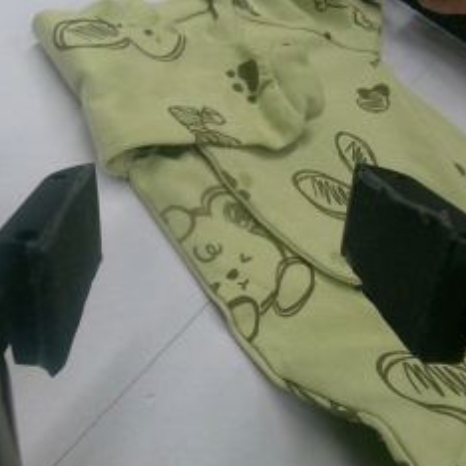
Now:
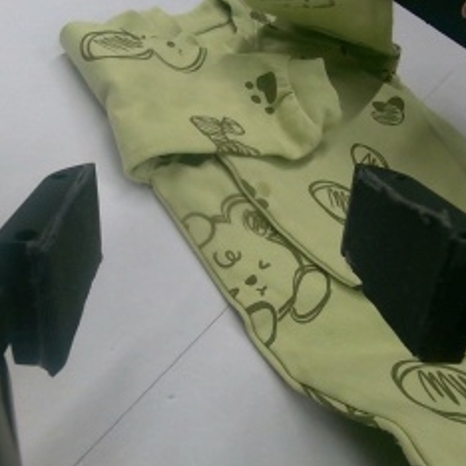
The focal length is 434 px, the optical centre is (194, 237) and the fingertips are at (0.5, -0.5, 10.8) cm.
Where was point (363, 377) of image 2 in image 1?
[347, 370]
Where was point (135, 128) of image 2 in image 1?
[111, 120]
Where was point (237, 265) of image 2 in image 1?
[218, 259]
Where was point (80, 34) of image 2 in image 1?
[53, 23]
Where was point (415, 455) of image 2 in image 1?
[399, 449]
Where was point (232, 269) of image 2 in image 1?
[212, 263]
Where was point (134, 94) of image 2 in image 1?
[110, 84]
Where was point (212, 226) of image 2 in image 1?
[191, 219]
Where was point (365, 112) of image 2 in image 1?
[349, 99]
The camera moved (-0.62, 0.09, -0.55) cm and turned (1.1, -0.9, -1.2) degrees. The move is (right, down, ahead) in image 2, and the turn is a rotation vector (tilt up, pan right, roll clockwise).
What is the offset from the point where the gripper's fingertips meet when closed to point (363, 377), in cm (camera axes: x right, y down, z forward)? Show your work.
In image 1: (347, 370)
Lens distortion: small
With the camera's turn undone = (347, 370) rotated by (-1.1, 0.9, 1.2) degrees = (353, 383)
Shift in x = 353 - 363 = -10 px
Pixels from centre = 353 - 194 = 159 px
Depth = (focal length * move right - pixels from centre * move ahead) / shift = (434 * (-0.62) - 159 * (-0.55)) / (-10) = (-269.08 - (-87.45)) / (-10) = -181.63 / (-10) = 18.2 cm
Right of the camera = (x - centre x) * depth / focal length = (363 - 194) * 18.2 / 434 = 7.1 cm
Down from the camera = (y - centre y) * depth / focal length = (377 - 237) * 18.2 / 434 = 5.9 cm
Offset = (right, down, depth) - fingertips = (7.1, 5.9, 18.2) - (0.5, -0.5, 10.8) = (6.6, 6.4, 7.4) cm
Would closing now pinch that exact spot? no
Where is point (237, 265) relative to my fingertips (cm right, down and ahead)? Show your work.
In image 1: (218, 259)
Lens distortion: small
With the camera's turn undone = (218, 259) rotated by (-1.1, 0.9, 1.2) degrees = (224, 268)
Shift in x = 224 - 237 = -13 px
Pixels from centre = 224 - 194 = 30 px
Depth = (focal length * move right - pixels from centre * move ahead) / shift = (434 * (-0.62) - 30 * (-0.55)) / (-13) = (-269.08 - (-16.5)) / (-13) = -252.58 / (-13) = 19.4 cm
Right of the camera = (x - centre x) * depth / focal length = (237 - 194) * 19.4 / 434 = 1.9 cm
Down from the camera = (y - centre y) * depth / focal length = (265 - 237) * 19.4 / 434 = 1.3 cm
Offset = (right, down, depth) - fingertips = (1.9, 1.3, 19.4) - (0.5, -0.5, 10.8) = (1.4, 1.8, 8.6) cm
Would closing now pinch that exact spot? no
